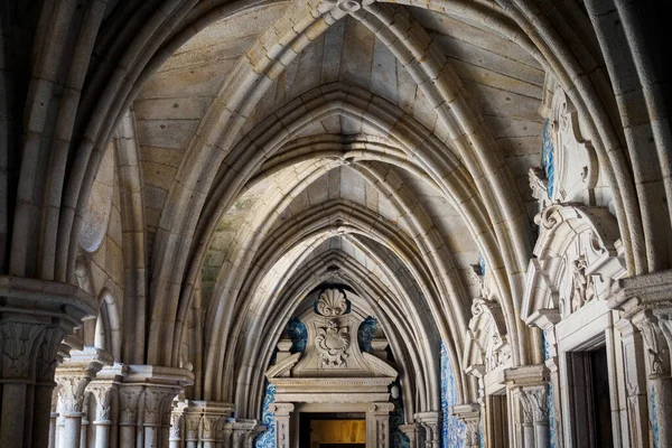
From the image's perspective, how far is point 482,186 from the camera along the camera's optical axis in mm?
8562

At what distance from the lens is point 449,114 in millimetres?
8430

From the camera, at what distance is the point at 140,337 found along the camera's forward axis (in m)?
8.58

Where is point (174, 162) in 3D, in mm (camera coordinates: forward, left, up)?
(8633, 1437, 542)

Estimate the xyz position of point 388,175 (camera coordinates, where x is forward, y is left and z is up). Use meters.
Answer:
(11.20, -0.60, 0.56)

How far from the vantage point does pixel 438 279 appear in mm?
11297

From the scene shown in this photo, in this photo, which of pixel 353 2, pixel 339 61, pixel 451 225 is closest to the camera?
pixel 353 2

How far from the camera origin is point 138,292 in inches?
337

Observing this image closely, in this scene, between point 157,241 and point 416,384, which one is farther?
point 416,384

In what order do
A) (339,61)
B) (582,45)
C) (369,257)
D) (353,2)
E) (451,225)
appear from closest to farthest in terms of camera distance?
(582,45) < (353,2) < (339,61) < (451,225) < (369,257)

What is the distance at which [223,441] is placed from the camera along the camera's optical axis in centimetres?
1338

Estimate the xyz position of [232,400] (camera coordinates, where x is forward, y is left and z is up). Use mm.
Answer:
(14047, 1497, -2549)

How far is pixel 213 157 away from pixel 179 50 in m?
1.07

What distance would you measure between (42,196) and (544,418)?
15.0 ft

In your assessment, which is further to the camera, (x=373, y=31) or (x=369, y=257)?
(x=369, y=257)

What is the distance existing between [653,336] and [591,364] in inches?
84.3

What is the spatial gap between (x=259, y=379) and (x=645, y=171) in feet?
36.6

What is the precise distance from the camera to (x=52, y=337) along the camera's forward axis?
5.48 meters

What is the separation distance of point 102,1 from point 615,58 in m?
2.84

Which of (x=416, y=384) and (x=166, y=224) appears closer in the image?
(x=166, y=224)

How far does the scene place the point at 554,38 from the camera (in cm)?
591

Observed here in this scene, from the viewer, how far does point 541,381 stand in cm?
805

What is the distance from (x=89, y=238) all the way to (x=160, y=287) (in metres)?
1.29
